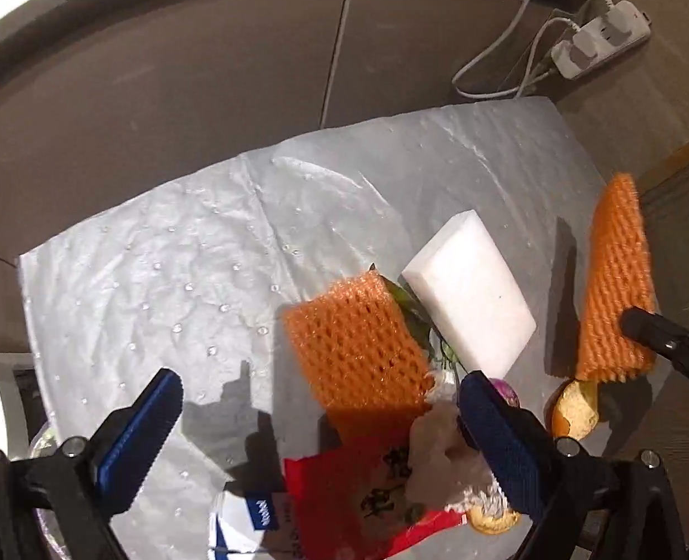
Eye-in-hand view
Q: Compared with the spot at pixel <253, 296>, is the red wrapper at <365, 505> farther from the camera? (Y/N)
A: N
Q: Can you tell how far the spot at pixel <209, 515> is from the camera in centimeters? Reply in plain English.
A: From where the picture was taken, the spot at pixel <209, 515> is about 16.6 cm away.
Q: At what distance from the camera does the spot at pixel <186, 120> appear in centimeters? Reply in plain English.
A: The spot at pixel <186, 120> sits 27.1 cm from the camera.
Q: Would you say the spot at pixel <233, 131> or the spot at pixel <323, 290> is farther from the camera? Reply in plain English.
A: Measured from the camera, the farther of the spot at pixel <233, 131> and the spot at pixel <323, 290> is the spot at pixel <233, 131>.
